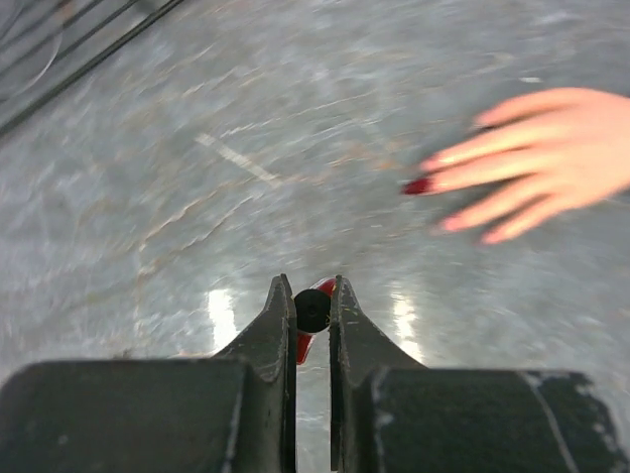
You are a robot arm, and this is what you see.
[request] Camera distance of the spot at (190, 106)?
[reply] 0.285m
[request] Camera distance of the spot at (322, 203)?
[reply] 0.281m
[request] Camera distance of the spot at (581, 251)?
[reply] 0.285m
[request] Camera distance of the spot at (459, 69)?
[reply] 0.297m
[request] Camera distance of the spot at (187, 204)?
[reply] 0.276m
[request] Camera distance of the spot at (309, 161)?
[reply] 0.284m
